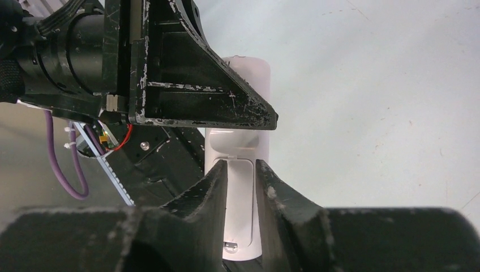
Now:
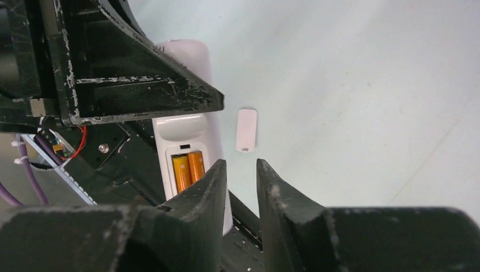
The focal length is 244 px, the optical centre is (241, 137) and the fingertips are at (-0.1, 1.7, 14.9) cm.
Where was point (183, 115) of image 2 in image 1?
[237, 129]
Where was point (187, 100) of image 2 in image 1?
[245, 115]
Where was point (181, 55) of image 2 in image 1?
[245, 72]
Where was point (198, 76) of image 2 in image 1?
[259, 93]
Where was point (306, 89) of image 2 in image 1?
[345, 118]
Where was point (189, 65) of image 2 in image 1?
[251, 82]
